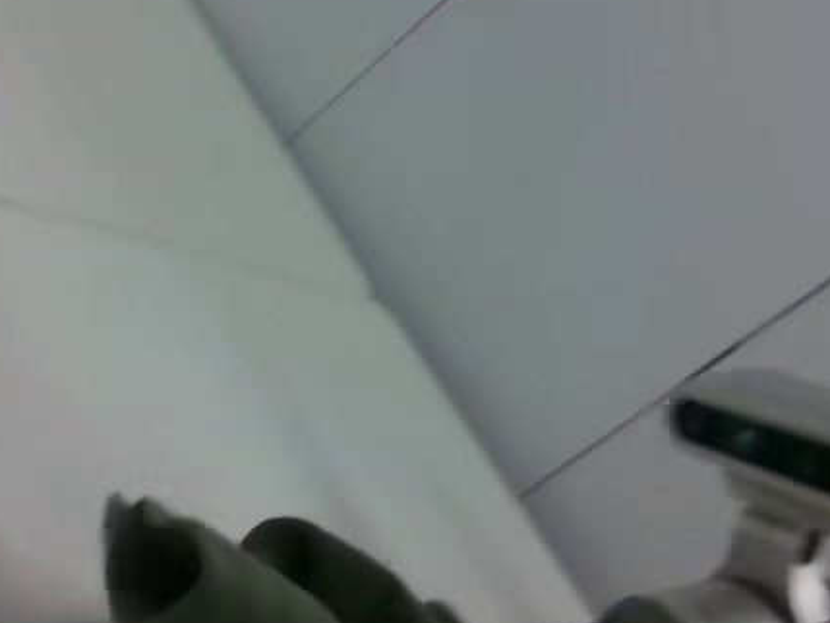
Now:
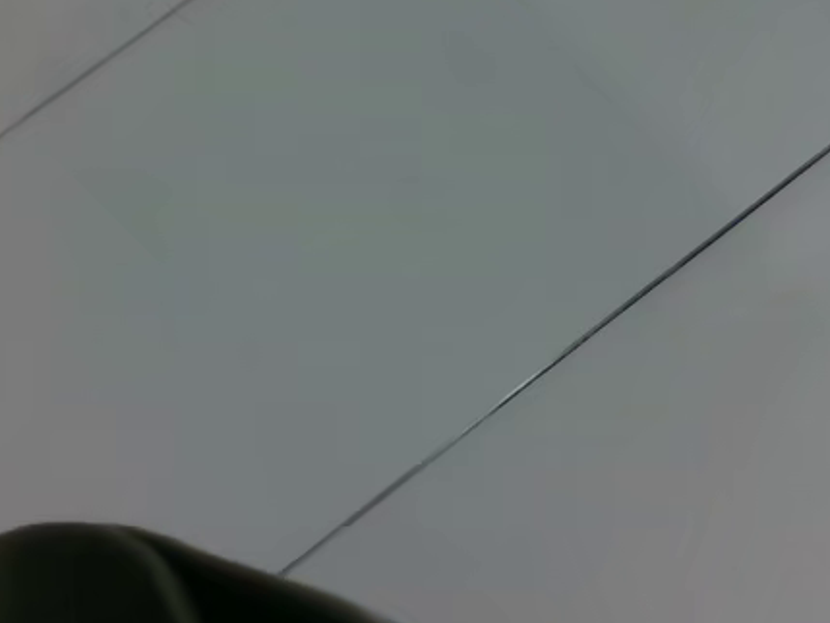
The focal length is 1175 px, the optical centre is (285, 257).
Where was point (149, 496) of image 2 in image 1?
[615, 276]
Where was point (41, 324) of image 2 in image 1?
[515, 134]
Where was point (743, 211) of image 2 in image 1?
out of view
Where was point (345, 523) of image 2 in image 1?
[799, 298]
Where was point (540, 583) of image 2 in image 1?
out of view
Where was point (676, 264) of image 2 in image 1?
out of view
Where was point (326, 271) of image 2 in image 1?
[779, 71]
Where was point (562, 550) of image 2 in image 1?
out of view
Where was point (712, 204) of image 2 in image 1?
out of view
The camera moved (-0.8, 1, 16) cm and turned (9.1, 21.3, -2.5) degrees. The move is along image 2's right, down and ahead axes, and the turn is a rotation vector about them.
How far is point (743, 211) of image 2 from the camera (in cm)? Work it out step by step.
In image 1: out of view, so can't triangulate
Depth by eye ~ 83.2 cm
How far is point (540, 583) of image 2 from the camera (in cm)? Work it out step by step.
In image 1: out of view, so can't triangulate
Depth by eye ~ 77.9 cm
